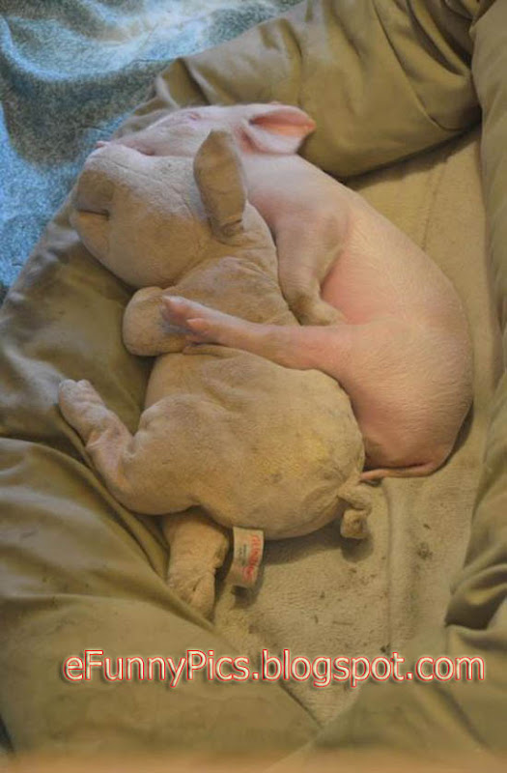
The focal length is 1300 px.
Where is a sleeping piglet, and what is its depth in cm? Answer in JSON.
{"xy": [339, 292], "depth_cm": 93.7}
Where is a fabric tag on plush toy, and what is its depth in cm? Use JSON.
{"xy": [245, 557], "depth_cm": 82.3}
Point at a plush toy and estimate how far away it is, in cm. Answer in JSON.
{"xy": [210, 390], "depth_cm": 85.7}
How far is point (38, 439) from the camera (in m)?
0.890
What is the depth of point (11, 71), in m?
1.190
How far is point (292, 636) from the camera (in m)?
0.843
